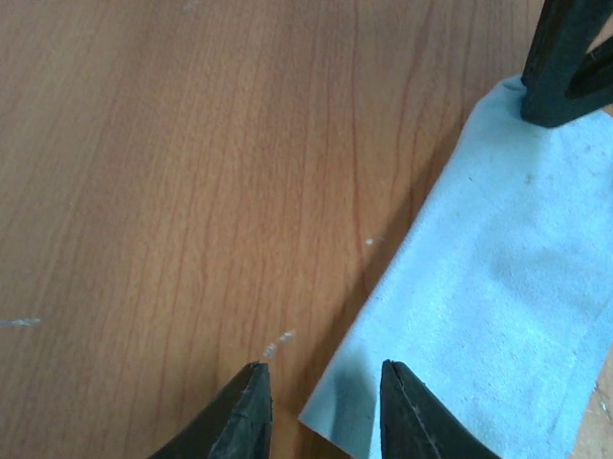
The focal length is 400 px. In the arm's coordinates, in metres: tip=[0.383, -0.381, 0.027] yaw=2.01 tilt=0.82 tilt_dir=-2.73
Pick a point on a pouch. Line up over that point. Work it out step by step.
Pouch: at (505, 292)
Spot straight below the gripper: (324, 389)
Error right in the image ≈ 0.054 m
Error up in the image ≈ 0.028 m
Image right, in the arm's axes = (cos(yaw), sin(yaw)) = (cos(2.01), sin(2.01)) = (-0.425, 0.905)
Image up, in the arm's axes = (-sin(yaw), cos(yaw)) = (-0.905, -0.425)
Move = error right × image right + error up × image up = 0.054 × (-0.425, 0.905) + 0.028 × (-0.905, -0.425) = (-0.048, 0.037) m
New position = tip + move = (0.383, -0.381) + (-0.048, 0.037) = (0.335, -0.344) m
Length of the move = √((-0.048)² + 0.037²) = 0.061 m
Lined up already (within 0.02 m)? 0.061 ≥ 0.02, so no
